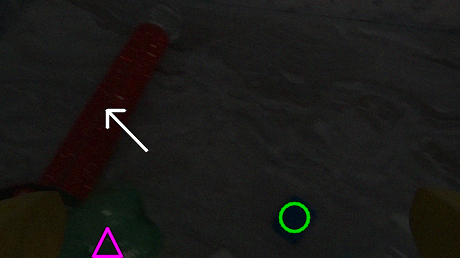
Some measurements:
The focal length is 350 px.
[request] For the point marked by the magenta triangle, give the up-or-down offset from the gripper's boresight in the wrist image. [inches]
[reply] down by 4.4
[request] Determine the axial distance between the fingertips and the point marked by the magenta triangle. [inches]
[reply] 3.1
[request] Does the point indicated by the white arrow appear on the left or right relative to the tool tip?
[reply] left
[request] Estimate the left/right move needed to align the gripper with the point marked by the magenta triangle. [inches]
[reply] left by 3.1
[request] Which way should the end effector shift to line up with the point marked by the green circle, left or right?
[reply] right
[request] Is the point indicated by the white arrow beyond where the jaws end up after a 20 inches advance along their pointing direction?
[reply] No.
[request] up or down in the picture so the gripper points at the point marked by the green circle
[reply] down
